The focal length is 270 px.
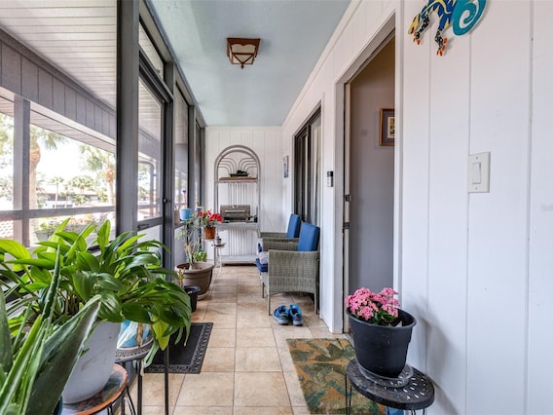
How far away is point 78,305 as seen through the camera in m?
0.75

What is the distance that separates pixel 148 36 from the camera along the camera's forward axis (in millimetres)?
1983

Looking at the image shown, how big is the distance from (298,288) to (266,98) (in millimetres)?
2451

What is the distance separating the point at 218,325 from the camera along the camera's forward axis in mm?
2410

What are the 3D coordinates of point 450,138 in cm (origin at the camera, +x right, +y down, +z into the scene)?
(69, -27, 109)

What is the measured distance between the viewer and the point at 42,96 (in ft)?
3.47

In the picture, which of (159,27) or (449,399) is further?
(159,27)

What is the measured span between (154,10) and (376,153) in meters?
2.06

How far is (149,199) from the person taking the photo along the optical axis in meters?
2.19

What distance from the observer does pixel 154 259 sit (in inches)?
31.9

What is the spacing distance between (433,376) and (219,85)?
3.19 metres

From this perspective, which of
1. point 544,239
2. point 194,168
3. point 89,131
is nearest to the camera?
point 544,239

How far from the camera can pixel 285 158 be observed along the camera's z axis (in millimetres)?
4623

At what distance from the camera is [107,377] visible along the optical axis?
77 centimetres

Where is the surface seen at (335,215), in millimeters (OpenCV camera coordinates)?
(492, 70, 2287)

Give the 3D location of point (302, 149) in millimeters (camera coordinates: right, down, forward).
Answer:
(370, -857, 3967)

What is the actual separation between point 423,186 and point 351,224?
3.83 feet

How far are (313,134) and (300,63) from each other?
34.1 inches

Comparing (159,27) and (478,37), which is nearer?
(478,37)

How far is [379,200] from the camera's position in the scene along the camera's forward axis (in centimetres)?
244

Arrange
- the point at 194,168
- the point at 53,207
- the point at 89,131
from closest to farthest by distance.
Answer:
the point at 53,207
the point at 89,131
the point at 194,168

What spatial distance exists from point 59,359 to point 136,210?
1.26 m
